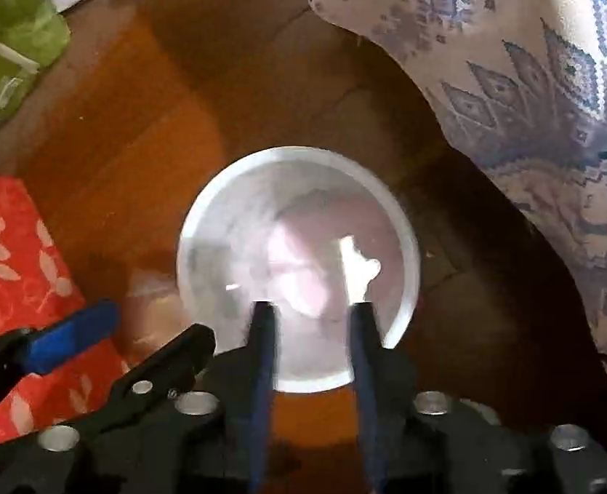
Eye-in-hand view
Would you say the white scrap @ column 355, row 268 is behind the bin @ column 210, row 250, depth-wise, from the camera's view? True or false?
True
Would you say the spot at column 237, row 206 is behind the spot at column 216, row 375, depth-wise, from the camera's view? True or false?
True
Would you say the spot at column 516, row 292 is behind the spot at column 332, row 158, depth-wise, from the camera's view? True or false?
True
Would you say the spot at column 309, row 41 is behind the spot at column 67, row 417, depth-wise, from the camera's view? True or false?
True
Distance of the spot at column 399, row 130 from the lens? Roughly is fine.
Roughly 49 cm from the viewpoint.
